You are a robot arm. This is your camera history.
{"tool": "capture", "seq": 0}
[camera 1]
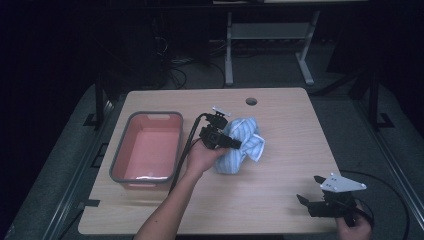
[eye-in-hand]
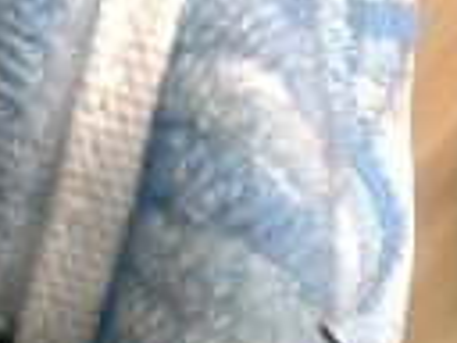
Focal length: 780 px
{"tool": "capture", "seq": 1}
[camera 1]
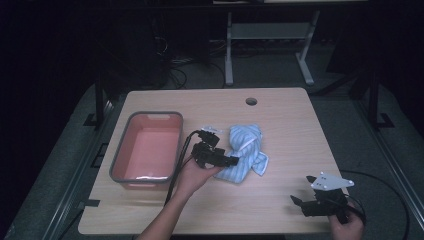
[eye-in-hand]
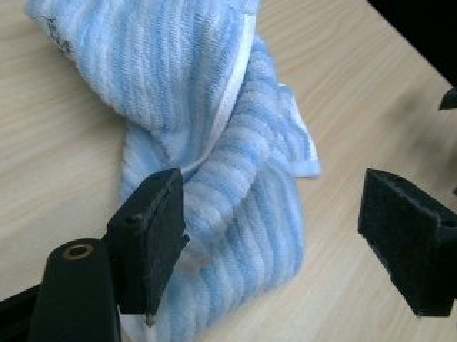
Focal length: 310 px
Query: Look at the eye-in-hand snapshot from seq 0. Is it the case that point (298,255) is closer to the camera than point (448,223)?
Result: Yes
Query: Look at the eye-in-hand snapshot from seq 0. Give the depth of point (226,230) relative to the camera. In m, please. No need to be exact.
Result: 0.07
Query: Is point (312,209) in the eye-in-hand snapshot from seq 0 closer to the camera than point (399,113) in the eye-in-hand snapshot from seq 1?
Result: Yes
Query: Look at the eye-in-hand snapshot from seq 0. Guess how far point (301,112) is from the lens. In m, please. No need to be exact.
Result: 0.07
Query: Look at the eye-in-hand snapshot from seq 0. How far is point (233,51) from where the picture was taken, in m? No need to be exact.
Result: 0.07
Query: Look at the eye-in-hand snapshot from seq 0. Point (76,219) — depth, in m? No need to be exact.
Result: 0.07
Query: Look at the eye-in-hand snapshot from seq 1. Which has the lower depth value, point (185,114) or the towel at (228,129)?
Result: towel at (228,129)
